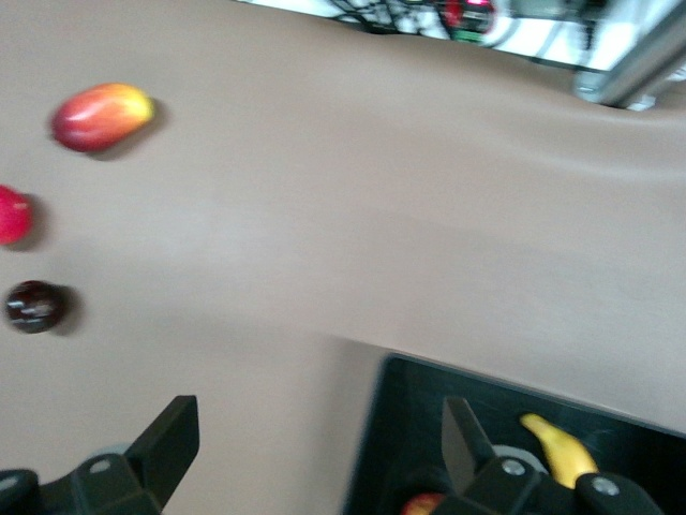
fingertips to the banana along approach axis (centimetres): 23.7
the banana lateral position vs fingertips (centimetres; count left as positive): -23.5
